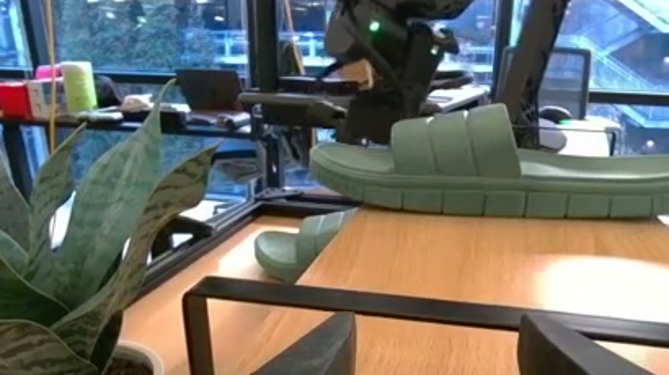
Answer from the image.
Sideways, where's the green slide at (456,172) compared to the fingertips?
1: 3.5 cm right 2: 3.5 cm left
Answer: 1
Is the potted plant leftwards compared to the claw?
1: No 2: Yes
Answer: 2
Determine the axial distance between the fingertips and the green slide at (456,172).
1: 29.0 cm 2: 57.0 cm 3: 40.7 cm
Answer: 1
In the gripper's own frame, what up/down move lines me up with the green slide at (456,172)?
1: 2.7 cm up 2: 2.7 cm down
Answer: 2
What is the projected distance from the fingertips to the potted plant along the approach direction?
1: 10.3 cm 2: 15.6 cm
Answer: 1
